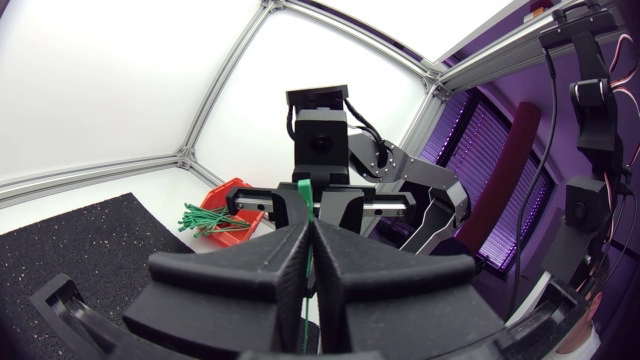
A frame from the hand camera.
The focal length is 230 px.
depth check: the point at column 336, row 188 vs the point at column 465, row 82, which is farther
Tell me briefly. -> It would be the point at column 465, row 82.
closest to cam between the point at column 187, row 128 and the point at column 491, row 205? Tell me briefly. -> It's the point at column 187, row 128.
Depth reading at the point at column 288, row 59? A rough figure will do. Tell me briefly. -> Estimated at 76 centimeters.
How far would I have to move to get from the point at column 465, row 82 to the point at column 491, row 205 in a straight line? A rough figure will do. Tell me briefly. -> Estimated: 195 centimeters.
